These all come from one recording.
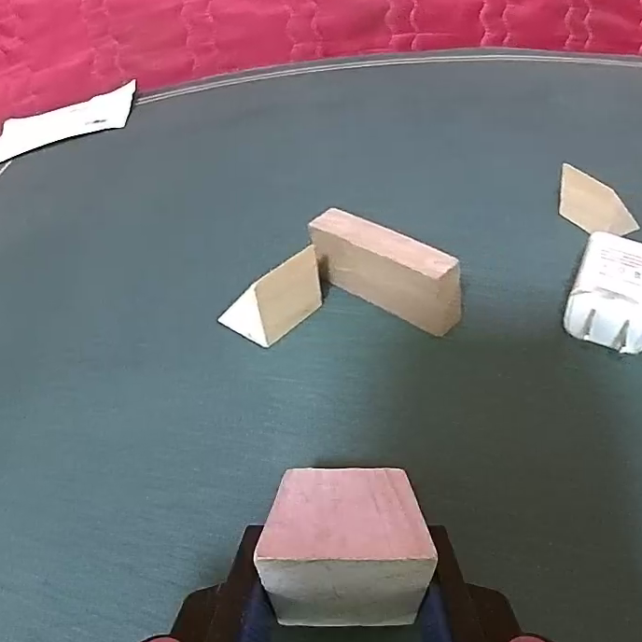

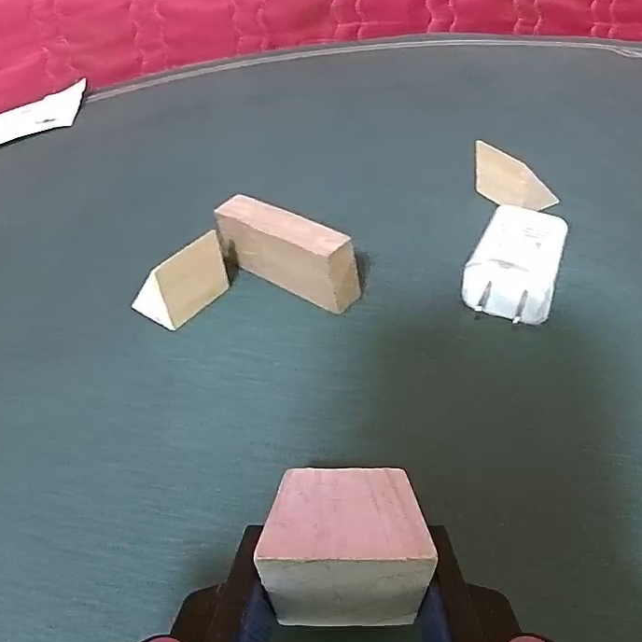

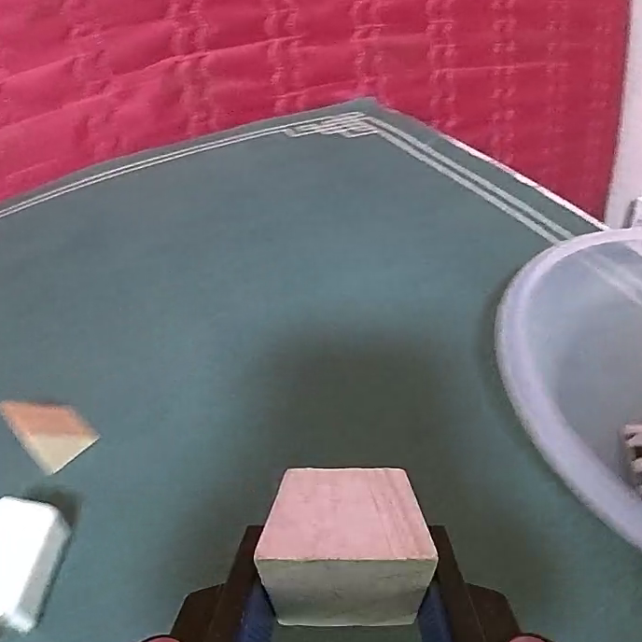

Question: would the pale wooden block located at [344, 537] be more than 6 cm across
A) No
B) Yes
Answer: A)

